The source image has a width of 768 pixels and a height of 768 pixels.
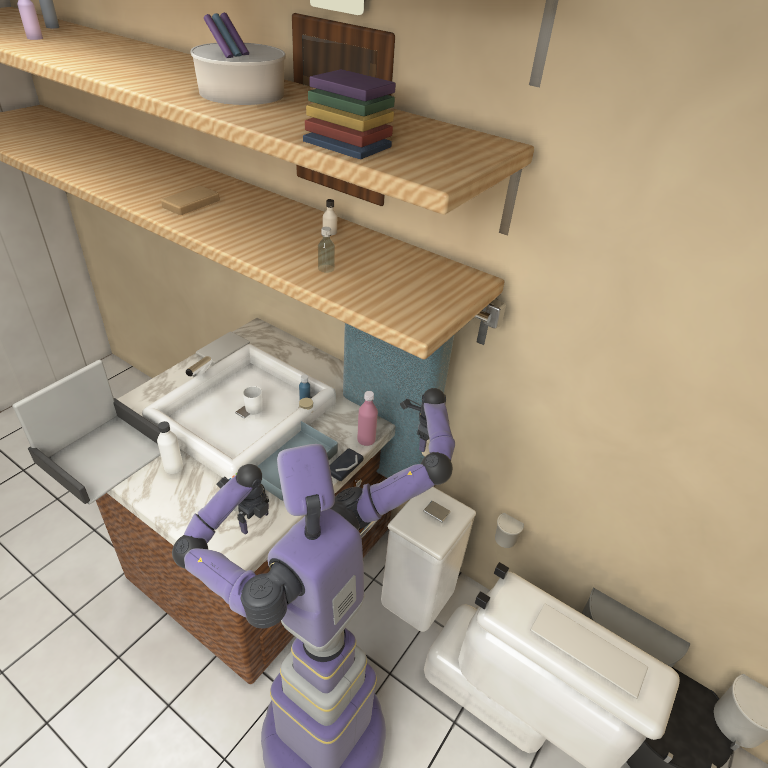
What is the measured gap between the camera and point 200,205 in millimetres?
2042

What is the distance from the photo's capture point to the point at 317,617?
1367mm

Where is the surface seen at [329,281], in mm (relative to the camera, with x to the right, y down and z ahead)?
(-160, -301, 1719)

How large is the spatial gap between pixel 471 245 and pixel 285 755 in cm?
175.9

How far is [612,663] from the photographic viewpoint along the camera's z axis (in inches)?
71.59

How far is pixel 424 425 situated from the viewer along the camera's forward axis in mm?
1672

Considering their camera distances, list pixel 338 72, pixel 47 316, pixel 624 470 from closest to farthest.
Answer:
pixel 338 72
pixel 624 470
pixel 47 316

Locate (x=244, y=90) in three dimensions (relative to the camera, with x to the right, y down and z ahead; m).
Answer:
(-0.388, -0.816, 1.628)

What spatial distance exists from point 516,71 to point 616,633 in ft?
6.161

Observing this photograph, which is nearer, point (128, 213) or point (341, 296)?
point (341, 296)

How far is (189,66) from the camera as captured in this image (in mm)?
1951

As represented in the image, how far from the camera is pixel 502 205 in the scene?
168.5 cm

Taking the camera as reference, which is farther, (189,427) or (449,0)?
(189,427)

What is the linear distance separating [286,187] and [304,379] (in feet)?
2.323

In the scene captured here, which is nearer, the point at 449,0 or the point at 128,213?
the point at 449,0

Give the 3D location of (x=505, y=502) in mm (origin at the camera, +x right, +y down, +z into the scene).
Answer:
(479, 467, 2307)

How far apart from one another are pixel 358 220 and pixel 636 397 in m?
1.074

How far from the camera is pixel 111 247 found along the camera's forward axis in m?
3.119

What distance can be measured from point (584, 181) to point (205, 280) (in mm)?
1841

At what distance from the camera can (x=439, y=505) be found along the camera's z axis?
2.059 meters

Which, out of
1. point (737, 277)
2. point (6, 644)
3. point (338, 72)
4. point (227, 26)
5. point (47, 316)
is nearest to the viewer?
point (737, 277)

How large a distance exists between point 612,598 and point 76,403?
80.70 inches

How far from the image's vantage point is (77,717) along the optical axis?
2.153 m
